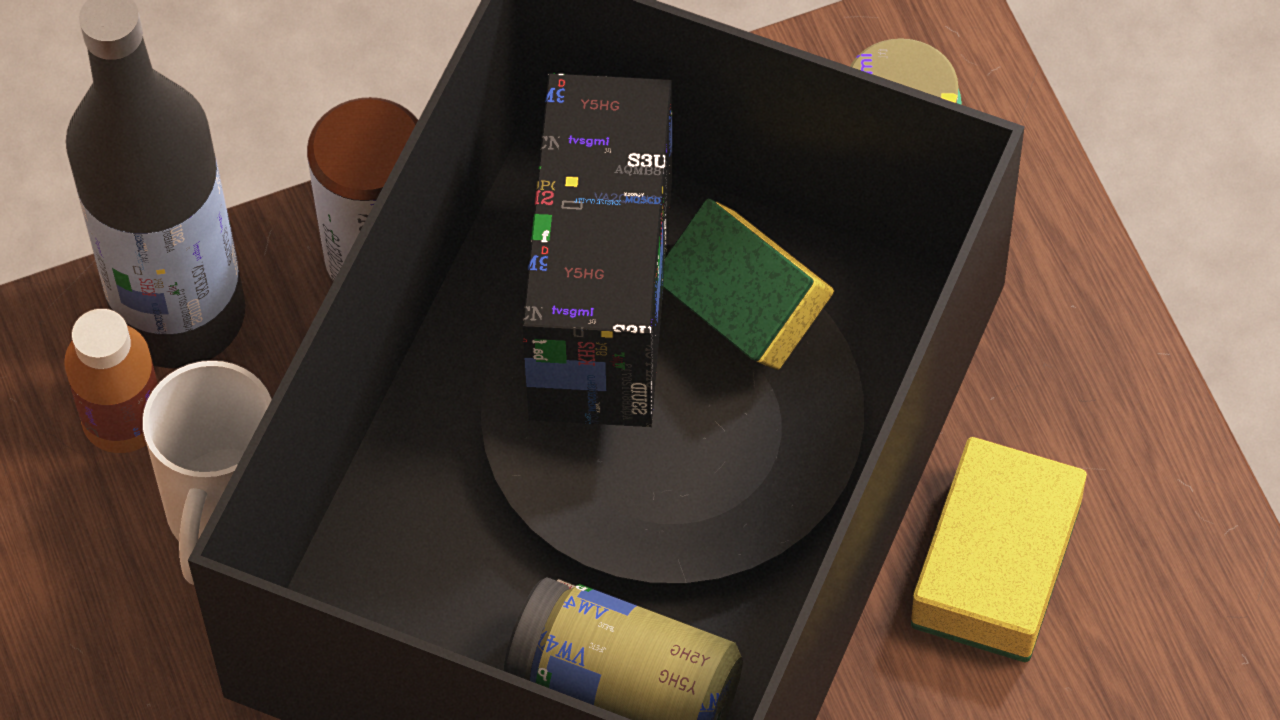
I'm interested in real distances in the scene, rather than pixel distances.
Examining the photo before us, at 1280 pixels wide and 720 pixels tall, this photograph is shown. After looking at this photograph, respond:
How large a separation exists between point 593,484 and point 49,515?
301 millimetres

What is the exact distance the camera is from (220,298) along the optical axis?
223.4 centimetres

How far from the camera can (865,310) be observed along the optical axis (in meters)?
2.28

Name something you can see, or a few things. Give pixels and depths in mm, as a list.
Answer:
- plate (698, 460): 2232 mm
- bottle (152, 196): 2111 mm

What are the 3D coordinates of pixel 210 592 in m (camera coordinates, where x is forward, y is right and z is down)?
(2.052, -0.219, 0.118)

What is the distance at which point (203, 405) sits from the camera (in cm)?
219.6

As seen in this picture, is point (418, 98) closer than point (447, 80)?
No

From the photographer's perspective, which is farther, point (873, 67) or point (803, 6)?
point (803, 6)

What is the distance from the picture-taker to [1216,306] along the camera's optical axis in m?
3.35

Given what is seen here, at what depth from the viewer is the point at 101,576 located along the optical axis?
221.2 cm

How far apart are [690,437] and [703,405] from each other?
0.070 feet

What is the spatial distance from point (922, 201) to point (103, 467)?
1.571 ft

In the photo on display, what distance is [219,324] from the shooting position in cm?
225.3

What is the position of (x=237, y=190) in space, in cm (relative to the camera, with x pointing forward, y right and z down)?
(341.9, -34.1, -14.4)

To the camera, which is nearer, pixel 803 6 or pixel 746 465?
pixel 746 465

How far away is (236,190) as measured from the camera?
3.42 metres

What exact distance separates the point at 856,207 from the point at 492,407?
0.777 ft

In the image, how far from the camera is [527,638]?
2123mm
